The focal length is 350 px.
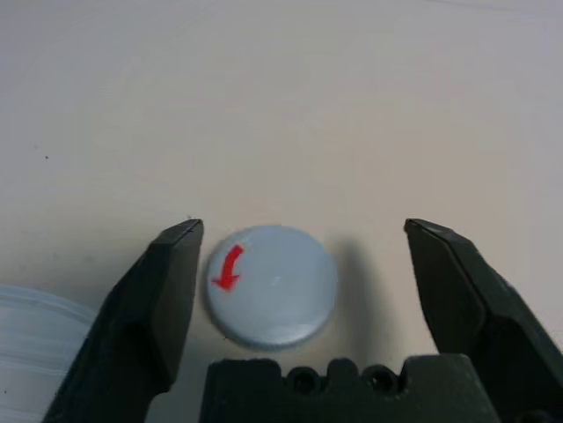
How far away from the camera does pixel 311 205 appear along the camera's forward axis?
16.4 cm

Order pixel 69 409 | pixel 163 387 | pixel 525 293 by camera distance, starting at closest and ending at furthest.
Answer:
pixel 69 409, pixel 163 387, pixel 525 293

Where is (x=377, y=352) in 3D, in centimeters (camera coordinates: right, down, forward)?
(3.7, 5.1, 12.4)

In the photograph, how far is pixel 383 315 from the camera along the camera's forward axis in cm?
13.2

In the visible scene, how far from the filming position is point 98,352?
6.5 cm

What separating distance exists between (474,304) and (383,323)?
5.6cm

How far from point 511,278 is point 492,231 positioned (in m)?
0.023

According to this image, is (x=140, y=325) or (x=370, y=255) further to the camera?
(x=370, y=255)

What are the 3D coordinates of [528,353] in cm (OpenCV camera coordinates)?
(5.0, 2.8, 6.8)

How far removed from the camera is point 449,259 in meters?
0.091

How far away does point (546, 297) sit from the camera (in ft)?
0.450

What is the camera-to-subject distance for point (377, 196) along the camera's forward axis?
169mm

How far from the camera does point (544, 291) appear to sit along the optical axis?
0.139 m

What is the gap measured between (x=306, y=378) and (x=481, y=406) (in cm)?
2.8

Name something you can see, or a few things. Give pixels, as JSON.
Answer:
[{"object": "grey cap", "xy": [272, 283]}]

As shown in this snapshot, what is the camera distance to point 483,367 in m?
0.079

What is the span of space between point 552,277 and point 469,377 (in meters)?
0.118

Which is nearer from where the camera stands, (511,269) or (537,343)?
(537,343)
